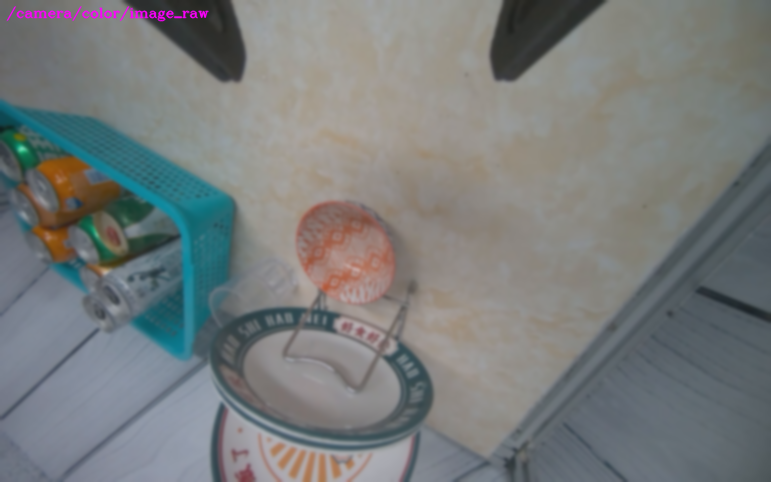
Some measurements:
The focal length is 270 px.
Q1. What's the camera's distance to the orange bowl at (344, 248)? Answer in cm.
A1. The distance between the lens and the orange bowl at (344, 248) is 33.6 cm.

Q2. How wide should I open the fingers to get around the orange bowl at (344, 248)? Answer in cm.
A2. The true width of the orange bowl at (344, 248) is 10.9 cm.

